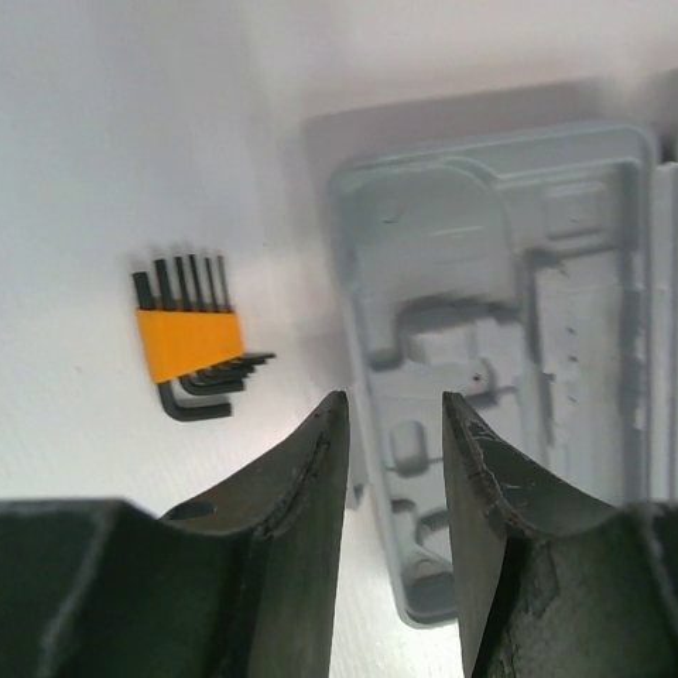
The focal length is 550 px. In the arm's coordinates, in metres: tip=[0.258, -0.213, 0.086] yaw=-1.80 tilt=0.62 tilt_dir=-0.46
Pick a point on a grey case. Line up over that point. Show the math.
Grey case: pixel (516, 264)
Going straight down, the gripper lands at: (367, 335)
Offset right in the picture ~ 0.059 m
Offset up in the picture ~ 0.027 m
Picture right, in the arm's axes = (cos(yaw), sin(yaw)) = (cos(-1.80), sin(-1.80)) = (-0.227, -0.974)
Picture up, in the arm's axes = (-sin(yaw), cos(yaw)) = (0.974, -0.227)
Move = offset right * picture right + offset up * picture up = 0.059 * (-0.227, -0.974) + 0.027 * (0.974, -0.227) = (0.013, -0.064) m
Goal = tip + move = (0.258, -0.213) + (0.013, -0.064) = (0.271, -0.277) m
Distance to move = sqrt(0.013**2 + (-0.064)**2) = 0.065 m
Already lined up (within 0.02 m)? 0.065 >= 0.02, so no
